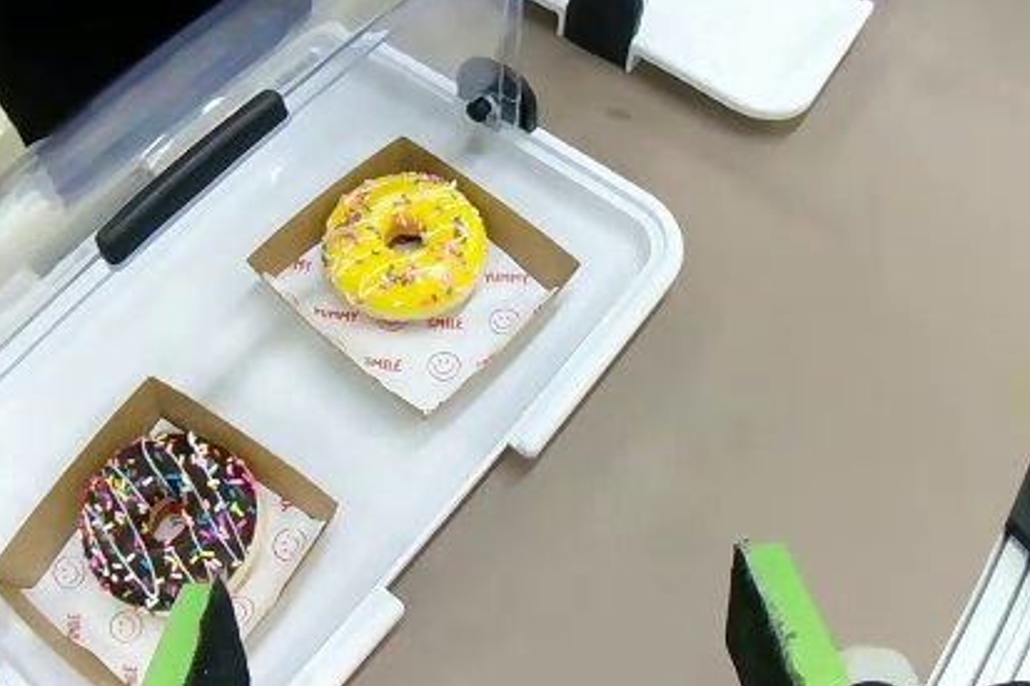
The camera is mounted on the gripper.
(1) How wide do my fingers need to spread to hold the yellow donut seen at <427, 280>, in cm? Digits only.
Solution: 9.0
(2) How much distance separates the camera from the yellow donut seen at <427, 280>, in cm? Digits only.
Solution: 49.0
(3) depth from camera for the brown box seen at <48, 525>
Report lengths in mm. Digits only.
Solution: 431
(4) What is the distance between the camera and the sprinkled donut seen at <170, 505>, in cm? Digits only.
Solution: 42.1
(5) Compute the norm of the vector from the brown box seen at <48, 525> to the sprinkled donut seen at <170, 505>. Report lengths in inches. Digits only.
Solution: 3.0
